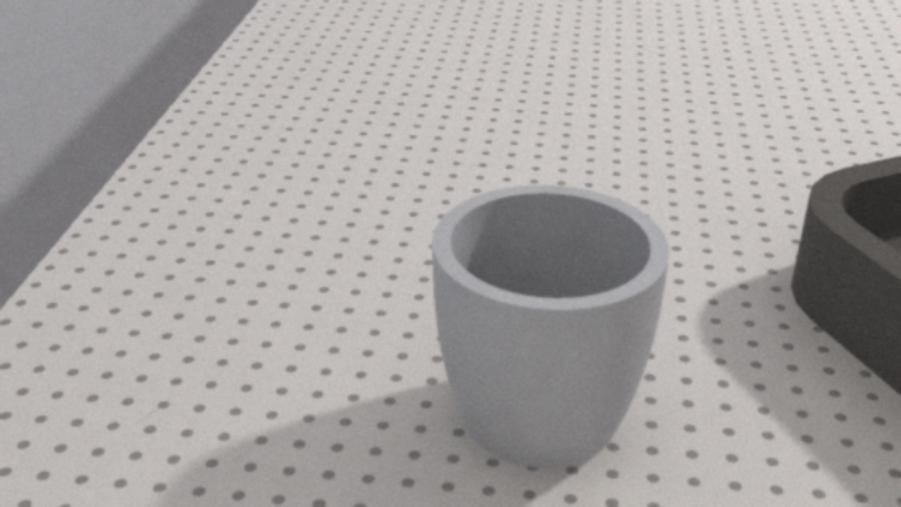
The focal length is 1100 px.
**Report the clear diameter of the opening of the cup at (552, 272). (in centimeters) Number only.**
4

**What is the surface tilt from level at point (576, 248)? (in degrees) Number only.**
87

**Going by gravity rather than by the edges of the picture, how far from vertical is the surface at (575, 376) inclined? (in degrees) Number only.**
5

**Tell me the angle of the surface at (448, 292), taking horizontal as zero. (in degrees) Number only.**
89

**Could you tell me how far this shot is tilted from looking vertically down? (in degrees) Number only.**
58

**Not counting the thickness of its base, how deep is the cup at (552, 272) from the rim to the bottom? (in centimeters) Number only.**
4

